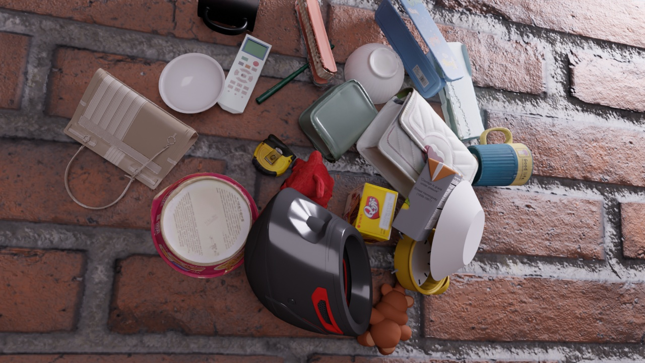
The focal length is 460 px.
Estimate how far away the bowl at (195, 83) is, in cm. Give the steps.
Endpoints: (158, 82), (224, 82)
True span ≈ 11.2 cm
Span in the image = 224 - 158 = 66 px
Distance = focal length × true span / span in the image = 460 × 11.2 / 66 = 78.1 cm
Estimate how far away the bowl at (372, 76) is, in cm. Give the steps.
Endpoints: (352, 52), (399, 90)
True span ≈ 11.3 cm
Span in the image = √((399 - 352)² + (90 - 52)²) = 60 px
Distance = focal length × true span / span in the image = 460 × 11.3 / 60 = 86.6 cm
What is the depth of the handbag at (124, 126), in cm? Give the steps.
Endpoints: (149, 99), (78, 205)
True span ≈ 20.5 cm
Span in the image = √((149 - 78)² + (205 - 99)²) = 128 px
Distance = focal length × true span / span in the image = 460 × 20.5 / 128 = 73.7 cm
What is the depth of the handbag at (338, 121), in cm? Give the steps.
Endpoints: (310, 142), (367, 93)
True span ≈ 13.4 cm
Span in the image = √((367 - 310)² + (142 - 93)²) = 75 px
Distance = focal length × true span / span in the image = 460 × 13.4 / 75 = 82.2 cm
